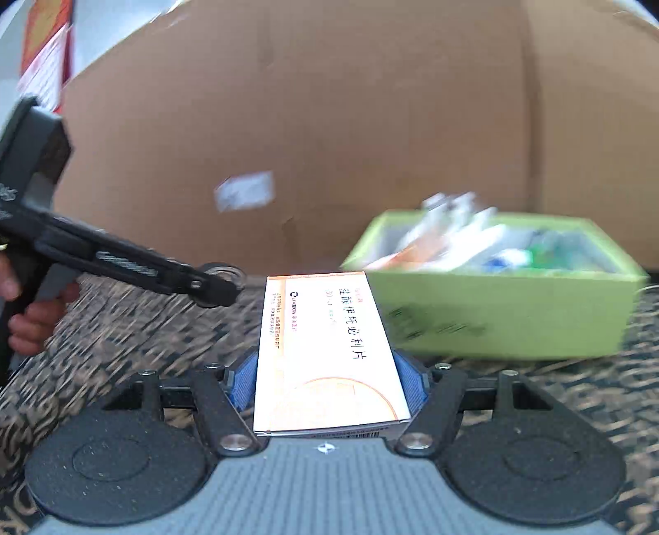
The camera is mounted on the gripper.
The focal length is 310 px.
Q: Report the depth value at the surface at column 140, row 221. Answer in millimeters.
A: Approx. 486 millimeters
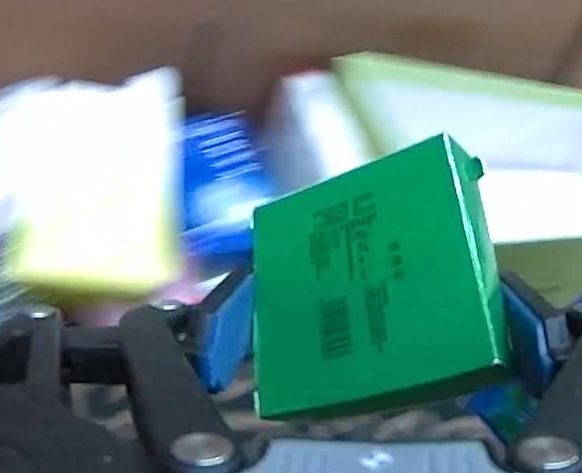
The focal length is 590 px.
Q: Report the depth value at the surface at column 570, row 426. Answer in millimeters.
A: Approx. 63 millimeters
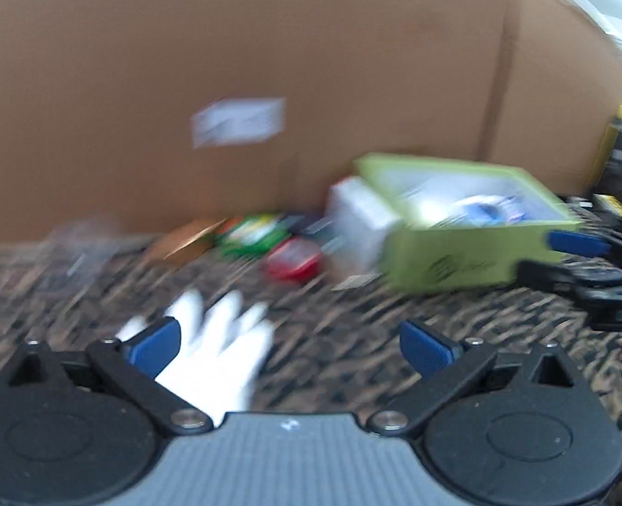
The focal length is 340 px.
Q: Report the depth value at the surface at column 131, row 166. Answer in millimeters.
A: Approx. 317 millimeters
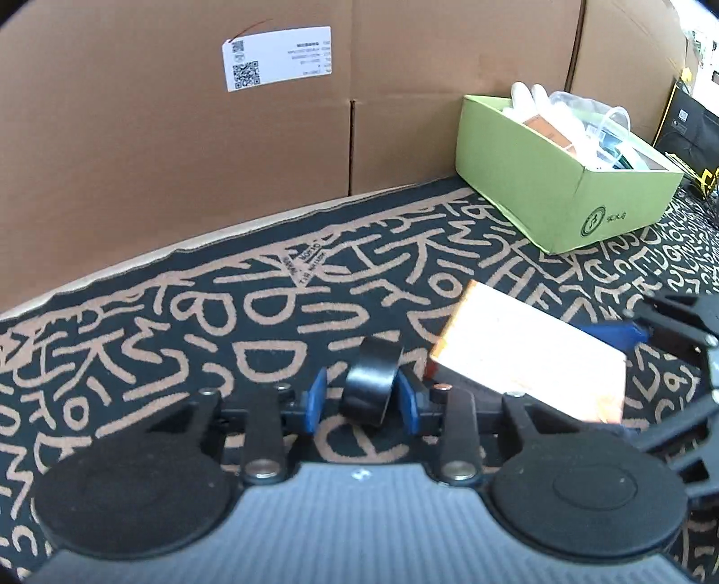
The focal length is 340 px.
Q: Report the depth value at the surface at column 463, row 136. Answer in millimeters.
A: Approx. 307 millimeters
